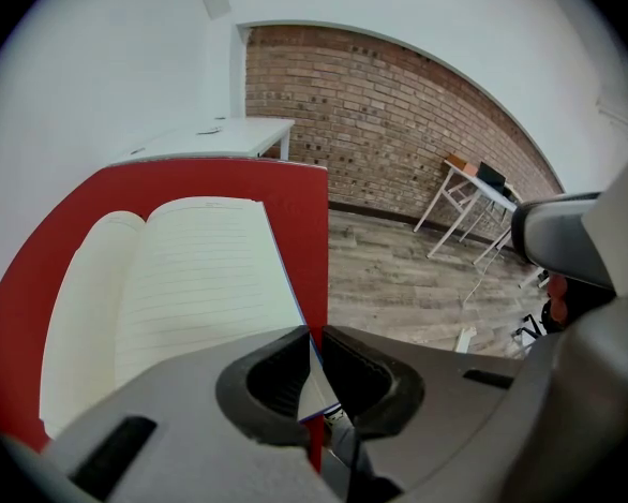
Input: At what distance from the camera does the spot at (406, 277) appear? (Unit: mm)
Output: 1212
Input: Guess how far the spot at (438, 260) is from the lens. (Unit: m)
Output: 1.394
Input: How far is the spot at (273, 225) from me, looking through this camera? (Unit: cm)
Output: 18.3
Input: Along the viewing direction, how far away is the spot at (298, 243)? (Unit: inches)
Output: 6.8
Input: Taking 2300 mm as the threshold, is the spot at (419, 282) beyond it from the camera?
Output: No
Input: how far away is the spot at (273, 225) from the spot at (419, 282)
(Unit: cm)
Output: 139.9
